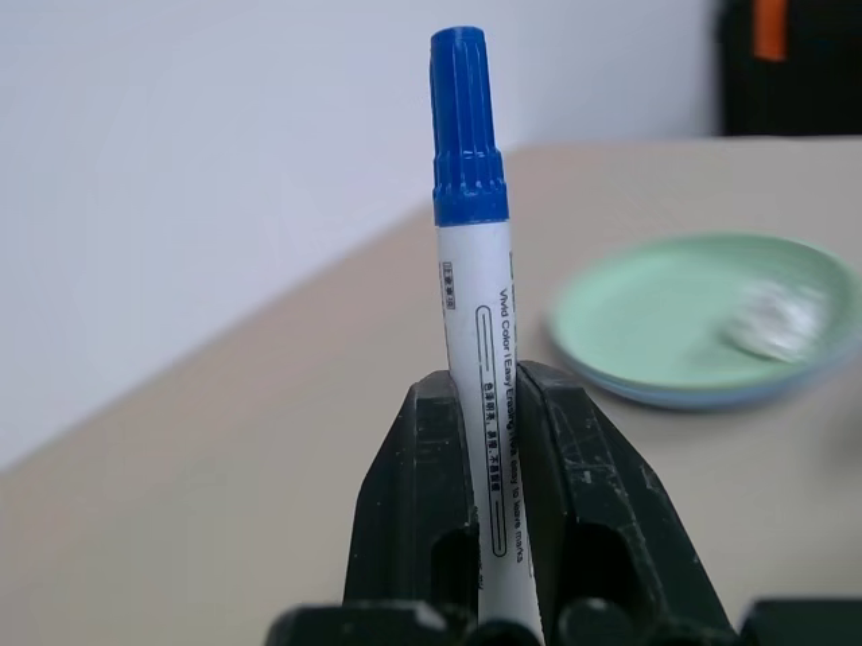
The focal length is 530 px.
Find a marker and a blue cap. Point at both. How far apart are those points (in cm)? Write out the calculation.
Marker: at (472, 205), depth ≈ 8.6 cm
Blue cap: at (468, 160), depth ≈ 8.6 cm
Offset across the image ≈ 0.7 cm
Depth offset = 8.6 − 8.6 = 0.0 cm
Total distance = √(offset across the image² + depth offset²) = √(0.7² + 0.0²) = 0.7 cm
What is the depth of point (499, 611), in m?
0.097
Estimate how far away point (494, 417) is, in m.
0.091
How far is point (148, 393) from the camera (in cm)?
51.3
